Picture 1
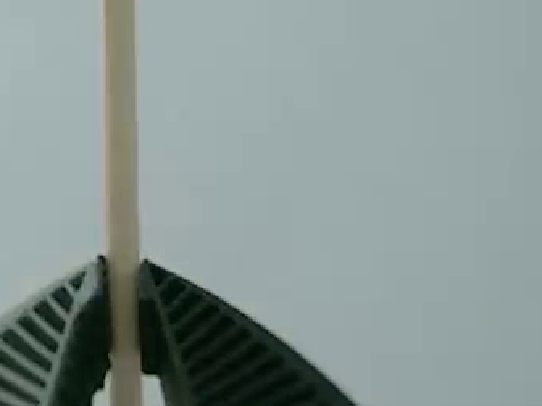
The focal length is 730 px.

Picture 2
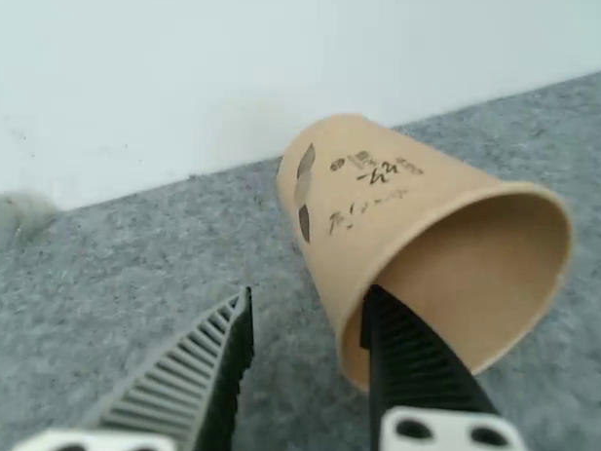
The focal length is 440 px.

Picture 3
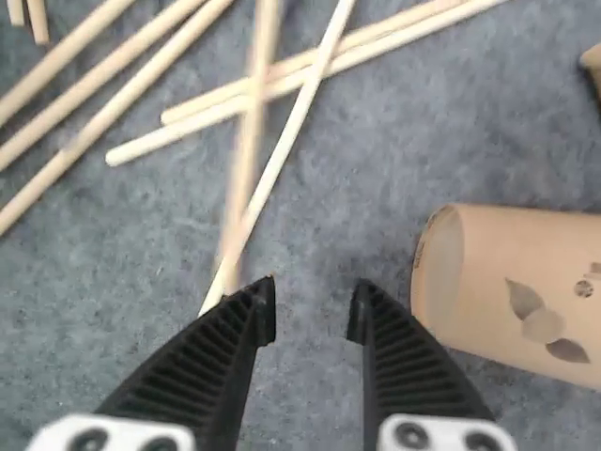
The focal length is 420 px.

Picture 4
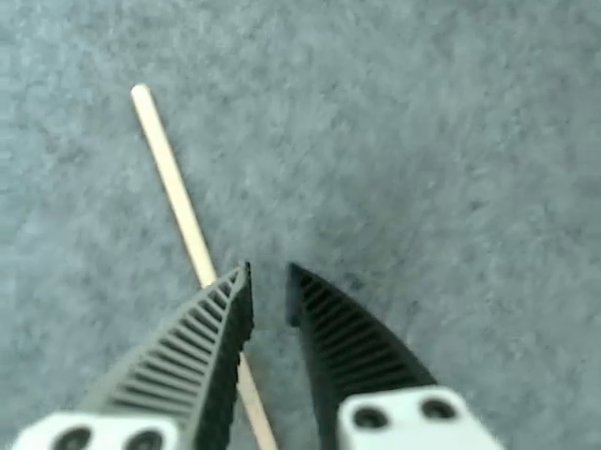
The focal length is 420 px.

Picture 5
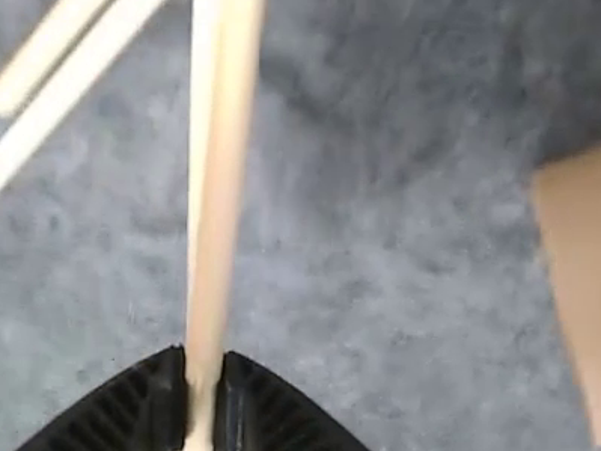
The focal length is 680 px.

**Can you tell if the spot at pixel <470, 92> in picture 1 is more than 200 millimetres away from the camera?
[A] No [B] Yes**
[B] Yes

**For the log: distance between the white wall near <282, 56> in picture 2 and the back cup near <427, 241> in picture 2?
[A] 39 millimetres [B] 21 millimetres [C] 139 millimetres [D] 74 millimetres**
[C] 139 millimetres

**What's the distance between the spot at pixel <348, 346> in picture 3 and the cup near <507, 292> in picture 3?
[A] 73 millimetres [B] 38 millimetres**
[A] 73 millimetres

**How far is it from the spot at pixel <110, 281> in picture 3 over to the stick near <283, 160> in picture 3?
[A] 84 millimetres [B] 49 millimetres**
[A] 84 millimetres

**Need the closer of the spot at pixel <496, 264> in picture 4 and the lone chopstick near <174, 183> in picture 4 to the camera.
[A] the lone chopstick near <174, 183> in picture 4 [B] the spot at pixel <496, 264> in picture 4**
[A] the lone chopstick near <174, 183> in picture 4

